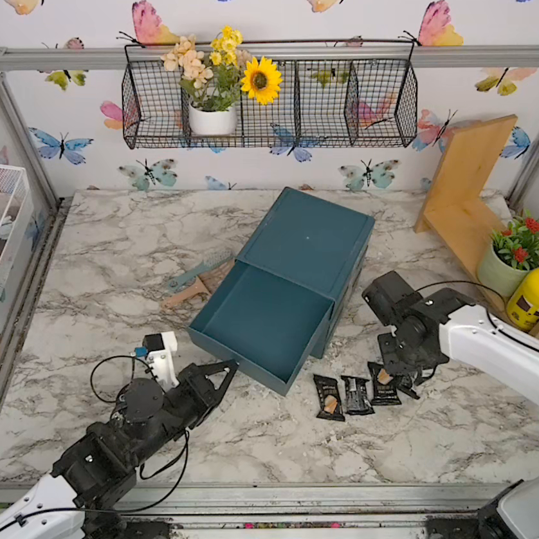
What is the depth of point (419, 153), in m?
1.165
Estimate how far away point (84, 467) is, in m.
0.587
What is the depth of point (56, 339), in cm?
98.6
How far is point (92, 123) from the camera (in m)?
1.098
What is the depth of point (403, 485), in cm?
82.5
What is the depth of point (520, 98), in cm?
103.5
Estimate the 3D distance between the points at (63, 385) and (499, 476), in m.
0.800
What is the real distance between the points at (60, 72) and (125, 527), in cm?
84.7
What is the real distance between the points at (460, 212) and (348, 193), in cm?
27.5
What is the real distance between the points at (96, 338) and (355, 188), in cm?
72.4
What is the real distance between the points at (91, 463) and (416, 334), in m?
0.436
